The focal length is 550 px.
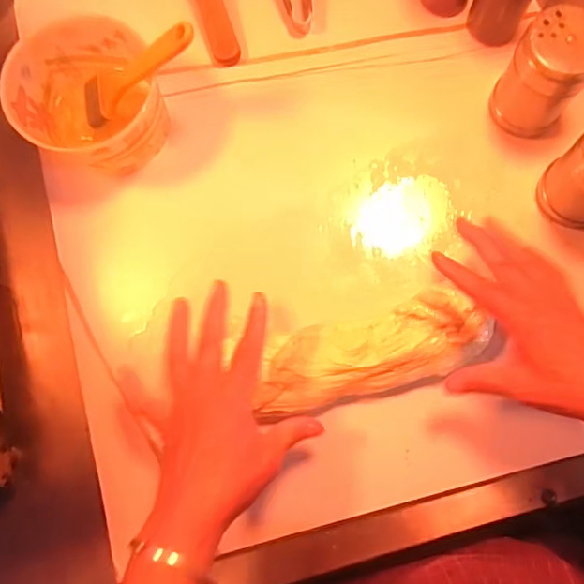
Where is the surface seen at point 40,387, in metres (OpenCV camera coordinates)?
(-0.218, 0.084, 0.519)

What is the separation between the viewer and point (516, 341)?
36.6 cm

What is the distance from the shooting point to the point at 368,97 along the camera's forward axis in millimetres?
501

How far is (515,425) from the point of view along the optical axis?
46.6cm

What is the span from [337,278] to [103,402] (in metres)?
0.225

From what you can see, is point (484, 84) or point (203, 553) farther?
point (484, 84)

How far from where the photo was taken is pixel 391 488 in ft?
1.520

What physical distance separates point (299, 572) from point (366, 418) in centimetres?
13.5

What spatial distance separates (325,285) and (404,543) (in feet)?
0.746

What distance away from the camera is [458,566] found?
393mm

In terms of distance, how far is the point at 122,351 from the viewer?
49.9 cm

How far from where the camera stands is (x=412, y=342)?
1.423ft

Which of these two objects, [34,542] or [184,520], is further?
[34,542]

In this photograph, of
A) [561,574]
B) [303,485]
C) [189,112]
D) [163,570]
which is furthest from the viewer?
[189,112]

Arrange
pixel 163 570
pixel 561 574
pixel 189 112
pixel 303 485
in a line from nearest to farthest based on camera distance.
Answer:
1. pixel 163 570
2. pixel 561 574
3. pixel 303 485
4. pixel 189 112

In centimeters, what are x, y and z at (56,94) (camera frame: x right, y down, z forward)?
(-20.2, -17.4, 50.3)

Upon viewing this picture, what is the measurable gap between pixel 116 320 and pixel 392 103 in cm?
31.4

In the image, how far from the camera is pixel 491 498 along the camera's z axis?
0.458 meters

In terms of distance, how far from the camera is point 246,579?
1.494 ft

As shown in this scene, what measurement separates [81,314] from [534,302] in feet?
1.225

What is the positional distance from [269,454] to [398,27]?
16.08 inches

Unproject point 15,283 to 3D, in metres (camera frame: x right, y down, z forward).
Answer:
(-0.251, -0.009, 0.541)

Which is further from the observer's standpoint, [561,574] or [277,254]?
[277,254]
